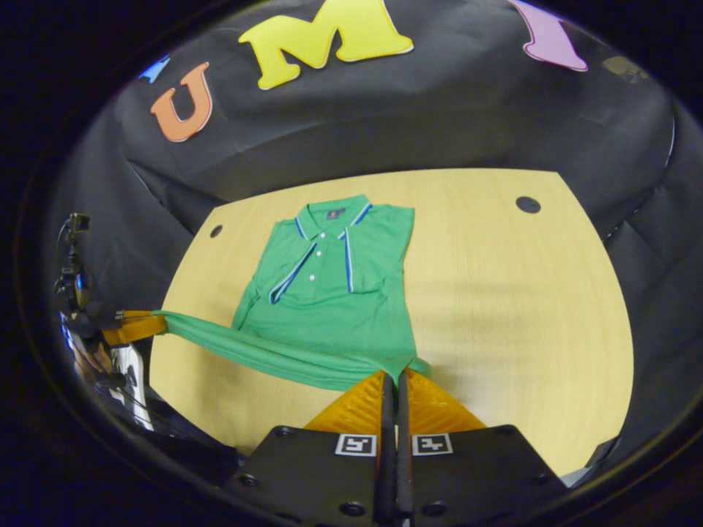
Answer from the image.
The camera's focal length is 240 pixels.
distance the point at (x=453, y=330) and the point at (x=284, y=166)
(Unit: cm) 61.2
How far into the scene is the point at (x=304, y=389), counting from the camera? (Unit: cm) 29.0
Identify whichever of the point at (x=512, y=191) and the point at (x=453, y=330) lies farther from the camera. point at (x=512, y=191)
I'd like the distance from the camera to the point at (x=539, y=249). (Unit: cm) 29.7
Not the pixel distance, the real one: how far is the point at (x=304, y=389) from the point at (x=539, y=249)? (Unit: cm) 45.1
